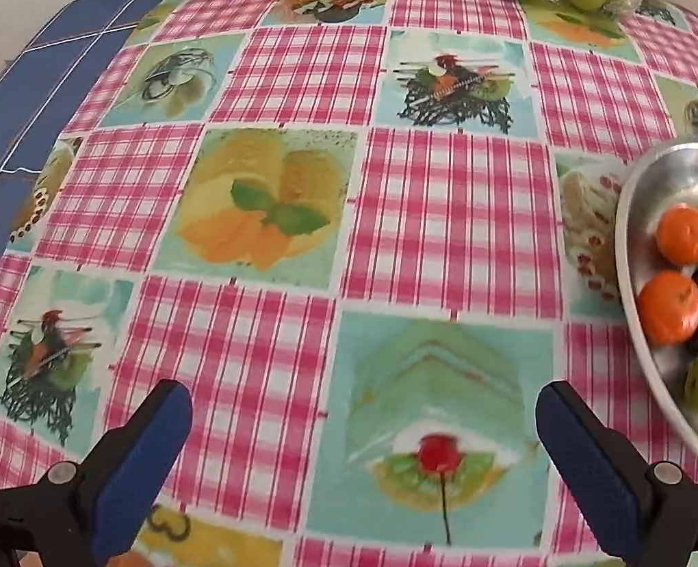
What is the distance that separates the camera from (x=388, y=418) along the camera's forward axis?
19.7cm

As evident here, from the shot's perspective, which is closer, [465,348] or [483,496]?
[483,496]

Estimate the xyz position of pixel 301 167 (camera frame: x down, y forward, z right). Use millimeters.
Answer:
(-75, 264, -31)

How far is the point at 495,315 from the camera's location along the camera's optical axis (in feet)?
0.698

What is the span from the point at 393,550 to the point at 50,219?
1.090 ft

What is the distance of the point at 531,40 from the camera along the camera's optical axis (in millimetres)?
299

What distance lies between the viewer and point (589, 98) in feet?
0.881

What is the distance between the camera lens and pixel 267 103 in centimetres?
29.3

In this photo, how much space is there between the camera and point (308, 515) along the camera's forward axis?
18.1 cm

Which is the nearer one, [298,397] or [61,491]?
[61,491]

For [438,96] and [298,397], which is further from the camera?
[438,96]

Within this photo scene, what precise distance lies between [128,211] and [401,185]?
0.623ft

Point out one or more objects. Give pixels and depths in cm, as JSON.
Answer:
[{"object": "bare oilcloth", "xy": [453, 213], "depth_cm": 24.0}]

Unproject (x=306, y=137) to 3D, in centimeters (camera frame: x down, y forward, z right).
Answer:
(-9.9, 27.4, -3.0)

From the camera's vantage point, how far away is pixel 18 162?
0.313 m

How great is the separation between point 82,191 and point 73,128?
0.308 ft

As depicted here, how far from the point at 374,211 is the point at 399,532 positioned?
177 mm

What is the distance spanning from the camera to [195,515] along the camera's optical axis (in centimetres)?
18.3
